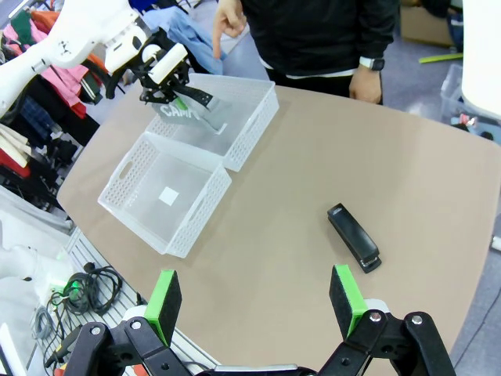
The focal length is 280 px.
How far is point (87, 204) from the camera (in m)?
0.777
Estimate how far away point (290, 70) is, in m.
0.732
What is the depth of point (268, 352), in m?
0.419
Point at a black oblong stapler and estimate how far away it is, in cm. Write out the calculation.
Position in the image: (364, 250)
Edges: (345, 244), (364, 230)
Size in pixels = sqrt((364 - 345)**2 + (244 - 230)**2) = 24 px
Actual size ~ 3.6 cm
Distance from the camera = focal length * actual size / size in pixels = 280 * 3.6 / 24 = 42.0 cm
